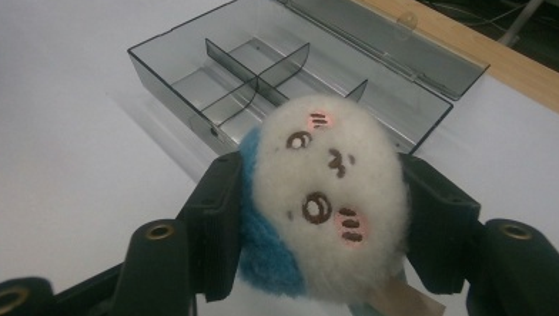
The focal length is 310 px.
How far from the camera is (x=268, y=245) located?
76 millimetres

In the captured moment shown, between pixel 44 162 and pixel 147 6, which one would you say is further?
pixel 147 6

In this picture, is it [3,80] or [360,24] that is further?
[360,24]

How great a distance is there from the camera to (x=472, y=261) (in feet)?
0.219

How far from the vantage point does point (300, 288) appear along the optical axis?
0.077 meters

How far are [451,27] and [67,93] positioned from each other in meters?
0.401

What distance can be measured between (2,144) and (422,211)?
0.262 meters

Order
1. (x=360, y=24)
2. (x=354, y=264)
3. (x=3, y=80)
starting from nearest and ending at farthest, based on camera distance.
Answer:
1. (x=354, y=264)
2. (x=3, y=80)
3. (x=360, y=24)

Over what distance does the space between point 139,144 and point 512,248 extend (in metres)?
0.217

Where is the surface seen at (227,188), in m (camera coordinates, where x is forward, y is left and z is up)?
(0.075, 0.013, -0.007)

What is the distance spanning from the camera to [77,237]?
0.179 meters

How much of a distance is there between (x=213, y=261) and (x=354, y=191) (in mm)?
35

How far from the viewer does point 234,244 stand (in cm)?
7.6

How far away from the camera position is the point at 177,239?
6.1 centimetres

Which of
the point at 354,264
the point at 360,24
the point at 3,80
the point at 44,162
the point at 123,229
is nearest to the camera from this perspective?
the point at 354,264

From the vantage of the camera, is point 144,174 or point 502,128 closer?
point 144,174

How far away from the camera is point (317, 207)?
2.82 inches

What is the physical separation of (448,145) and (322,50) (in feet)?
0.407

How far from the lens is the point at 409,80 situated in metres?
0.210

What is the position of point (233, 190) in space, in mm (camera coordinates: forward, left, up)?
(77, 12, -8)

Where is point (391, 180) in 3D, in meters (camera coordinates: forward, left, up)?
(0.077, -0.028, -0.006)

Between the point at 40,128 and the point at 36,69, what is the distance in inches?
2.72

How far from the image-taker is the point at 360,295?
0.243ft
